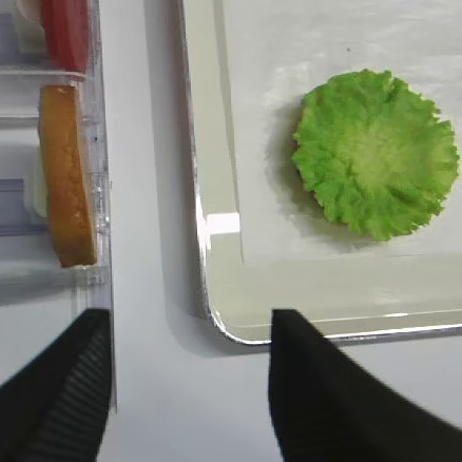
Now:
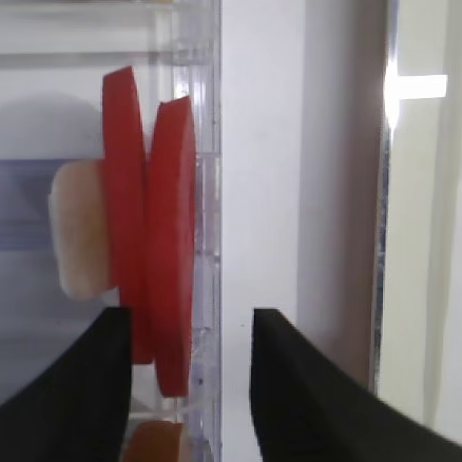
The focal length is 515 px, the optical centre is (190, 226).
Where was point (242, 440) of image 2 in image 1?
[124, 180]
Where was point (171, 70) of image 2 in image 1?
out of view
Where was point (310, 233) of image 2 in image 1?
[154, 58]
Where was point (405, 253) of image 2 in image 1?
[206, 68]
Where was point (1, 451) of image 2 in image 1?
on the gripper
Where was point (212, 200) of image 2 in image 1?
[97, 39]
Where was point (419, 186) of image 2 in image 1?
[208, 34]
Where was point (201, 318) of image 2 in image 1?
[95, 104]
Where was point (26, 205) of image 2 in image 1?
out of view
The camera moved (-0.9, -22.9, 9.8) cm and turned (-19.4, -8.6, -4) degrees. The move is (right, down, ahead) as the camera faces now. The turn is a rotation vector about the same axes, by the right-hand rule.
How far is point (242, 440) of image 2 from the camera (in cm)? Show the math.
In image 1: (124, 180)
Lens distortion: small
Corrected for the turn = (124, 180) rotated by (19.4, 8.6, 4) degrees = (210, -10)
Parallax in y = -10 - 440 = -450 px
Pixels from centre = -10 - 226 = -236 px
Depth = (focal length * move down - pixels from centre * move ahead) / parallax = (515 * (-22.9) - (-236) * 9.8) / (-450) = (-11793.5 - (-2312.8)) / (-450) = -9480.7 / (-450) = 21.1 cm
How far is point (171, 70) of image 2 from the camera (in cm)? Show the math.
In image 1: out of view, so can't triangulate
Depth ≈ 18.8 cm
